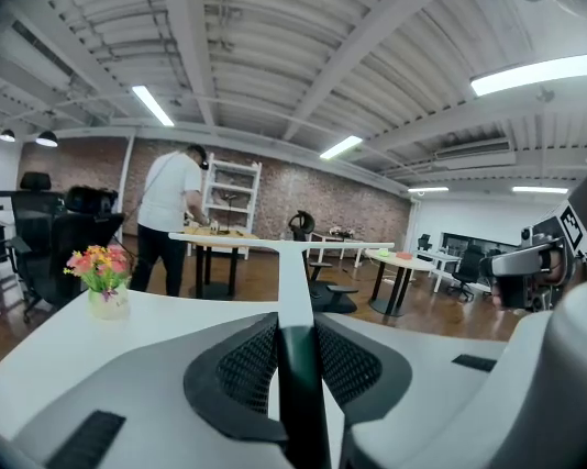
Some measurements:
Pixel [244, 109] lies at roughly 2.71 metres from the camera.
Comparing how far pixel [410, 97] and pixel [258, 170] are from the camera, the nearer is pixel [410, 97].
From the lens, pixel [330, 214] is about 4.63 metres away.
The range from the camera to pixel [372, 308] is 2.19 metres.
